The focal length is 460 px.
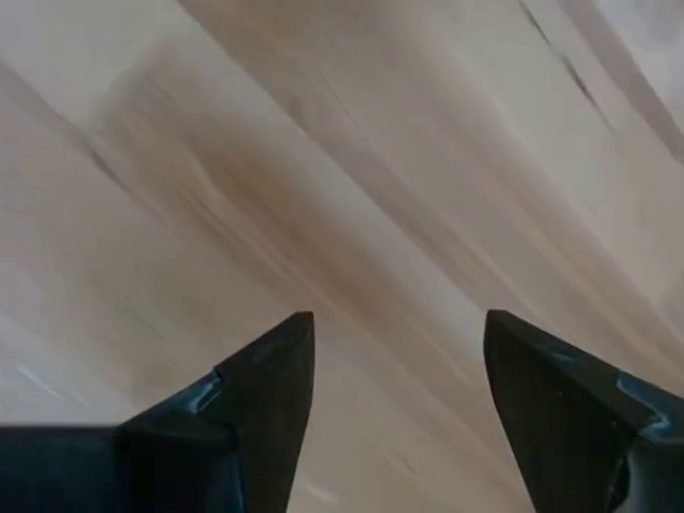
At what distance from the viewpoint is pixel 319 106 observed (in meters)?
0.137

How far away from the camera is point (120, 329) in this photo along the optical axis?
14.0 centimetres

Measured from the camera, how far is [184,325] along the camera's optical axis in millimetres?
143

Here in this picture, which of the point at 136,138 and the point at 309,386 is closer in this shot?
the point at 309,386

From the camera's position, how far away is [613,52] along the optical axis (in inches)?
5.83

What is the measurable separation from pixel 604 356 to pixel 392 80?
0.125 meters

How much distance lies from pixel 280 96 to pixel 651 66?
12.5cm

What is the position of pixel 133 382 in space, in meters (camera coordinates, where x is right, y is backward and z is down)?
(-0.064, -0.143, 0.039)

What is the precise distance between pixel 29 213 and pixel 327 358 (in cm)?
9.6

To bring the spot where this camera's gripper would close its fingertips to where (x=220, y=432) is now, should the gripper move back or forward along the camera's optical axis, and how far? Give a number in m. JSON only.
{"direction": "back", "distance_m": 0.053}

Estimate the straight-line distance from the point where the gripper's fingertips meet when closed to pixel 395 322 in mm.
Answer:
45

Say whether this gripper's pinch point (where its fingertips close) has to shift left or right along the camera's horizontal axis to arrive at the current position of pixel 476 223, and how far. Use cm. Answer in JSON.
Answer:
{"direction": "right", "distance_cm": 3.1}

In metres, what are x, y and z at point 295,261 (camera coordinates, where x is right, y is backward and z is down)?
(-0.014, -0.144, 0.001)

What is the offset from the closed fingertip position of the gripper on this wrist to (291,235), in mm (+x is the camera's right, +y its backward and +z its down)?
(-29, -33, -24)

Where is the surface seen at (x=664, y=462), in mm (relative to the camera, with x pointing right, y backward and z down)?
(37, -51, 24)

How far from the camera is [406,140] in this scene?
143 millimetres

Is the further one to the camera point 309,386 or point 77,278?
point 77,278

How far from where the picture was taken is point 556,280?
0.160m

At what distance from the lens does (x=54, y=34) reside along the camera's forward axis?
0.123 meters

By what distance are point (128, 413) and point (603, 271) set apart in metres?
0.166

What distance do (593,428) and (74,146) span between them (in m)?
0.139

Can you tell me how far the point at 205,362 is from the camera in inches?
5.73

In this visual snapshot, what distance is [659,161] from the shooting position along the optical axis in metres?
0.158

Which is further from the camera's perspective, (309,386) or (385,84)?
(385,84)

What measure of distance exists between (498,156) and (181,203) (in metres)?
0.100
